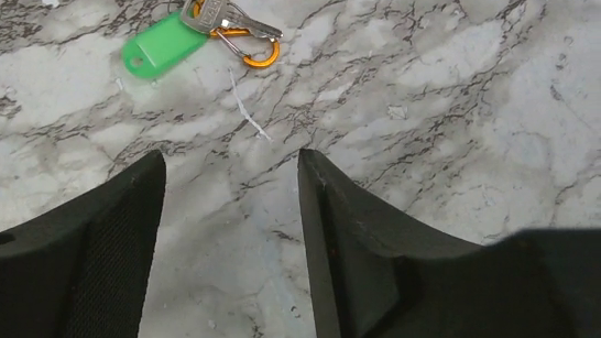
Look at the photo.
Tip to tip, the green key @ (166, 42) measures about 4 cm.
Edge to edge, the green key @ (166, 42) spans 2 cm.
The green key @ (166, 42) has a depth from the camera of 22 cm.
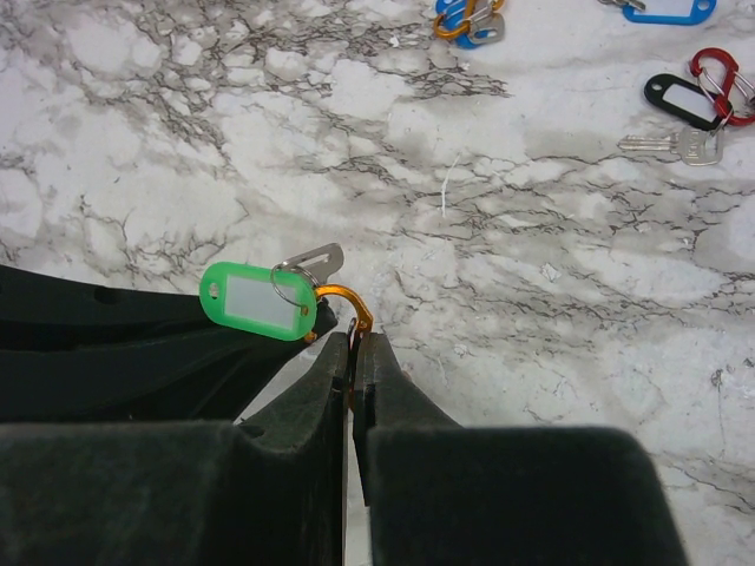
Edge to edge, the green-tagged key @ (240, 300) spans 2 cm.
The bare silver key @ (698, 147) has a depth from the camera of 26 cm.
